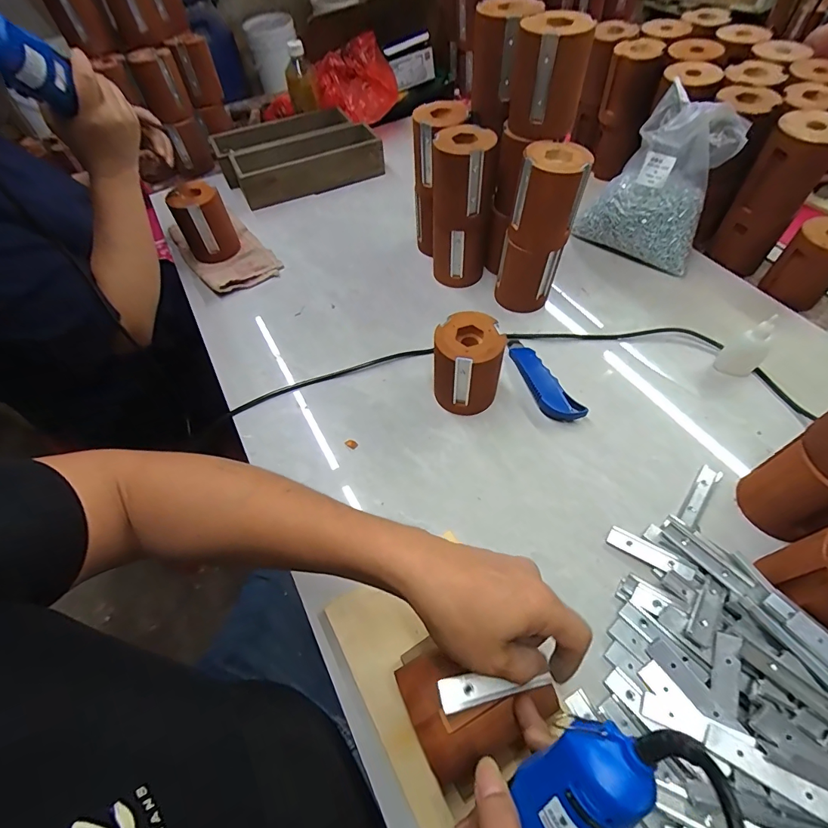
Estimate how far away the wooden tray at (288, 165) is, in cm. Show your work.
Opposite edges: (224, 176), (377, 136)
Physical span parallel to the image plane ≈ 32.3 cm
Span in the image = √((377 - 224)² + (176 - 136)²) = 158 px
Focal length ≈ 430 px
Distance = focal length × physical span / span in the image = 430 × 32.3 / 158 = 87.9 cm
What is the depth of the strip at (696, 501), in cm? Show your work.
Opposite edges: (712, 469), (685, 525)
Physical span parallel to the image plane ≈ 6.8 cm
Span in the image = √((712 - 685)² + (525 - 469)²) = 62 px
Distance = focal length × physical span / span in the image = 430 × 6.8 / 62 = 47.2 cm
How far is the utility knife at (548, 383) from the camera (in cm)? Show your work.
Opposite edges: (508, 343), (579, 419)
Physical span parallel to the image plane ≈ 13.4 cm
Span in the image = √((579 - 508)² + (419 - 343)²) = 104 px
Distance = focal length × physical span / span in the image = 430 × 13.4 / 104 = 55.4 cm
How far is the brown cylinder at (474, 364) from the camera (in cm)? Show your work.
Opposite edges: (468, 311), (468, 416)
Physical span parallel to the image plane ≈ 12.6 cm
Span in the image = 416 - 311 = 105 px
Distance = focal length × physical span / span in the image = 430 × 12.6 / 105 = 51.6 cm
